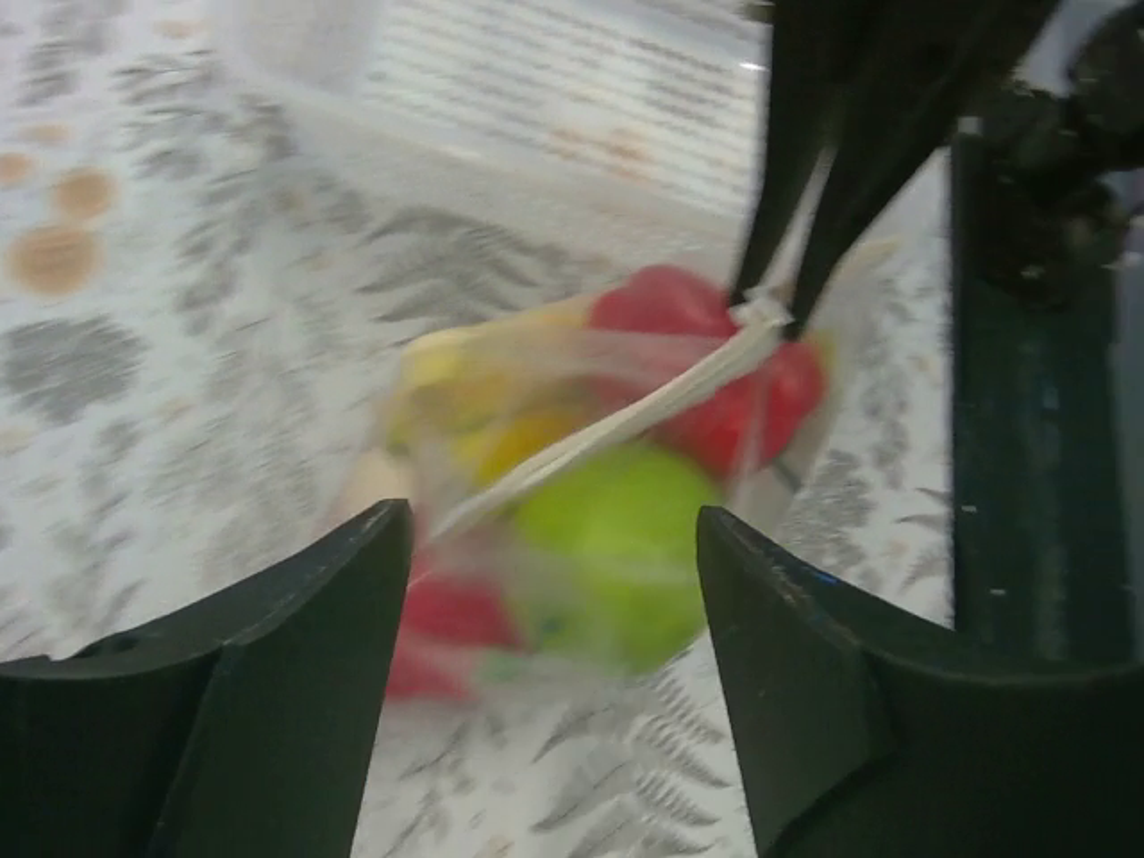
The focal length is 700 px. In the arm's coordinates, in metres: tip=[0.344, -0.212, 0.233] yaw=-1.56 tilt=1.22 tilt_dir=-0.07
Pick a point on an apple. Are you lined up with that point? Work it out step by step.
Apple: at (610, 590)
Going straight down, the gripper lands at: (502, 570)
Offset right in the picture ≈ 0.032 m
Offset up in the picture ≈ -0.006 m
Picture right, in the arm's axes = (cos(yaw), sin(yaw)) = (cos(-1.56), sin(-1.56)) = (0.011, -1.000)
Picture up, in the arm's axes = (-sin(yaw), cos(yaw)) = (1.000, 0.011)
Move = offset right · picture right + offset up · picture up = 0.032 · (0.011, -1.000) + (-0.006) · (1.000, 0.011) = (-0.006, -0.032) m
Goal = tip + move = (0.344, -0.212) + (-0.006, -0.032) = (0.338, -0.244) m
Length of the move = √((-0.006)² + (-0.032)²) = 0.033 m
Lined up (within 0.02 m)? 0.033 ≥ 0.02, so no
